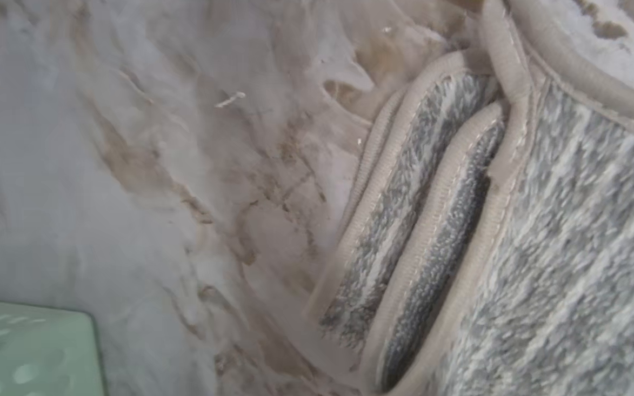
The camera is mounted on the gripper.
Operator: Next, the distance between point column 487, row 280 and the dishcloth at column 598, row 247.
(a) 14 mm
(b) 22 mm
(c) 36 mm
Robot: c
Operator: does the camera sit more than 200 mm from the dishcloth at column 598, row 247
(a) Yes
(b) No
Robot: b
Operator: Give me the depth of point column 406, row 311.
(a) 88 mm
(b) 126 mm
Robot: b
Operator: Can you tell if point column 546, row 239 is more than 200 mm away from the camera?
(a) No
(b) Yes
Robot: a
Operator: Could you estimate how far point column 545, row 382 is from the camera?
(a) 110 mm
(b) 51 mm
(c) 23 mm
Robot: a
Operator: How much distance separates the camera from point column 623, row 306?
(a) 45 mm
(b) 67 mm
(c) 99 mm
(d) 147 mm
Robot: c
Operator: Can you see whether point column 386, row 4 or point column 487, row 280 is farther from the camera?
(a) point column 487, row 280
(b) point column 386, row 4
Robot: b
